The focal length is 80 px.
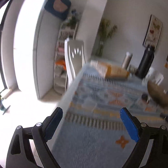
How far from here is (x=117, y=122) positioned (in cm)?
20.2

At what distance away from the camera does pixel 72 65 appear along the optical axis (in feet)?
2.276

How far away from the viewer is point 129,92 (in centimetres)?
37.0

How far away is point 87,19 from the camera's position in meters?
0.725

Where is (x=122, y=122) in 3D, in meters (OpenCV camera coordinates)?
(0.117, 0.119, 0.205)

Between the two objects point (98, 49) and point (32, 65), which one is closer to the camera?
point (32, 65)

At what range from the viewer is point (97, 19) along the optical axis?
701 mm

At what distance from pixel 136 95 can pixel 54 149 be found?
441mm

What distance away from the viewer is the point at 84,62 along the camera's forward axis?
871 millimetres

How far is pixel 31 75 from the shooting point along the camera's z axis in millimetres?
808

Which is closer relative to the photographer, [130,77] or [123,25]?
[130,77]

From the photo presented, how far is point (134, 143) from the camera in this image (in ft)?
0.455

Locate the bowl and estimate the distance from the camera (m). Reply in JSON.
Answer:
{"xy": [157, 93], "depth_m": 0.299}

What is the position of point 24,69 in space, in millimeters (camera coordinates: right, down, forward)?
(-737, -186, 772)

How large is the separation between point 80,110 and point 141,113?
0.819ft

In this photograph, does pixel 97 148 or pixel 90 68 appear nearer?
pixel 97 148

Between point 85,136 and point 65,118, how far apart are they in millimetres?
67

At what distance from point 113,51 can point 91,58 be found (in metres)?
0.433
